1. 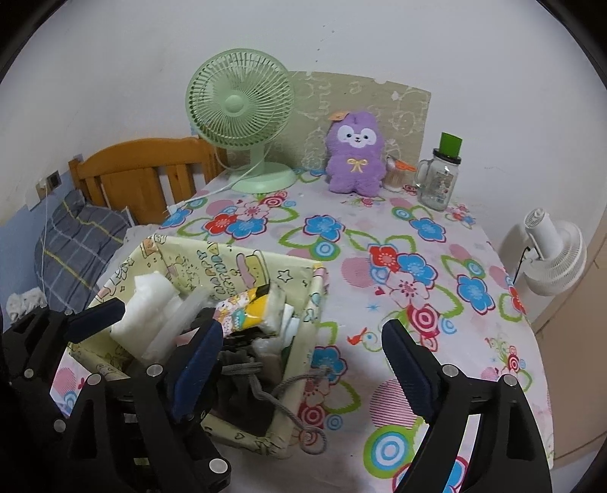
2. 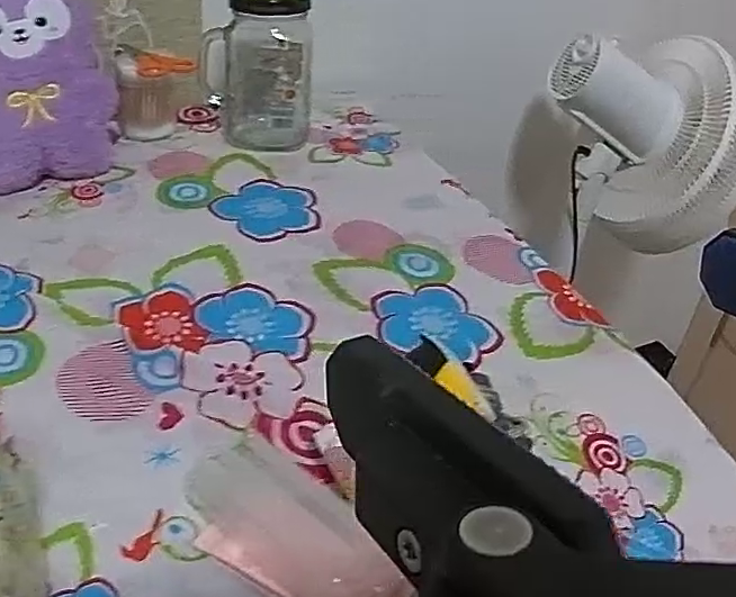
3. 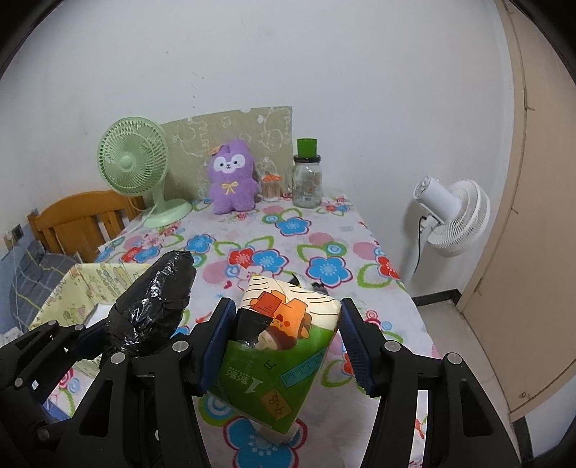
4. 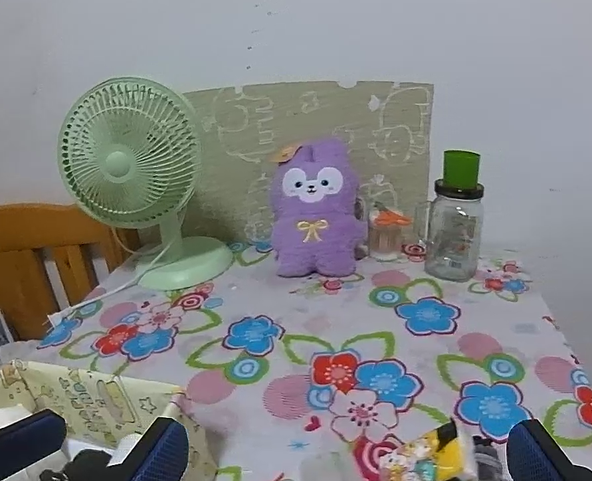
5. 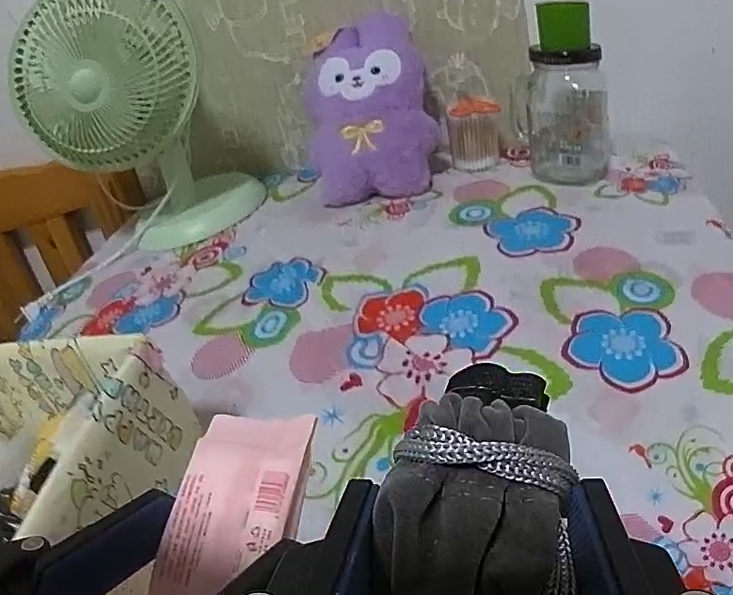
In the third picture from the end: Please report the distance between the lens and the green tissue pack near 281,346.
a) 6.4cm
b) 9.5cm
b
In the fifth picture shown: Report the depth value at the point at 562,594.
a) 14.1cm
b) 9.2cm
b
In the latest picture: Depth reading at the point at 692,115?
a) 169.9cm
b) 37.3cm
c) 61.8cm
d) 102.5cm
c
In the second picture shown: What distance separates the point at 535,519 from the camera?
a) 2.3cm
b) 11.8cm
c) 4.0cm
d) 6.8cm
d
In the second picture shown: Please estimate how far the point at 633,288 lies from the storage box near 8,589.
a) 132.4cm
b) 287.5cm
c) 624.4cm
a
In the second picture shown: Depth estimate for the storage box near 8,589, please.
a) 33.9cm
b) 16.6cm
b
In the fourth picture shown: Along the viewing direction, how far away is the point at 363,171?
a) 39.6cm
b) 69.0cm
b
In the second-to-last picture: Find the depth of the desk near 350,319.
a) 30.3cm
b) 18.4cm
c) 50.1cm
c
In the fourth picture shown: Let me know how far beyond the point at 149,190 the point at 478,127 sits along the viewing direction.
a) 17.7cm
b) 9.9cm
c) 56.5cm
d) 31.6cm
b
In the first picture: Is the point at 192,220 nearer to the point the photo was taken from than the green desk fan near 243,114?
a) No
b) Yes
a
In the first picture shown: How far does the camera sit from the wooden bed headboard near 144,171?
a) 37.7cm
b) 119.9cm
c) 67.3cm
c
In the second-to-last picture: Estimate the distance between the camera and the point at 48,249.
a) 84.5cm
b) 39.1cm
a
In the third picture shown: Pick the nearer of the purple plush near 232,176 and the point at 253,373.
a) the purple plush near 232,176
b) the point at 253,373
b
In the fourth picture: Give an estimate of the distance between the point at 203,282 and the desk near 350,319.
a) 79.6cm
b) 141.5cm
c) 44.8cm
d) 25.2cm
d
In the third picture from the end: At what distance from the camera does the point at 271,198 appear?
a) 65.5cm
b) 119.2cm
a
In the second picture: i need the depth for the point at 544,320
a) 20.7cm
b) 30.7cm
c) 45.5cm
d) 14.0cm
c
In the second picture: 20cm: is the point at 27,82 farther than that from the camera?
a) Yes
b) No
a
